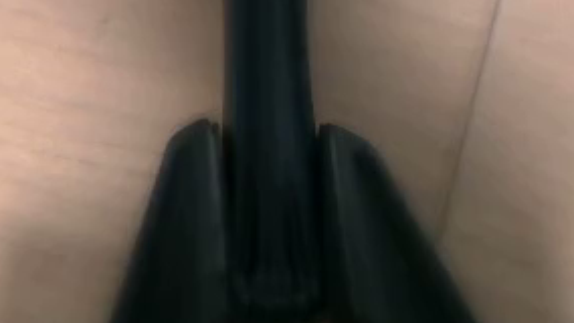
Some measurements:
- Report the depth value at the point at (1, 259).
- About 136 mm
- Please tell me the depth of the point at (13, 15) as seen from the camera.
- About 149 mm
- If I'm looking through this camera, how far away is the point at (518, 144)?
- About 153 mm
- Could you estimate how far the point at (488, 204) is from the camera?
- About 154 mm
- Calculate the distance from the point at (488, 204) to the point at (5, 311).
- About 108 mm
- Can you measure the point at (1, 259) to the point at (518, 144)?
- About 116 mm
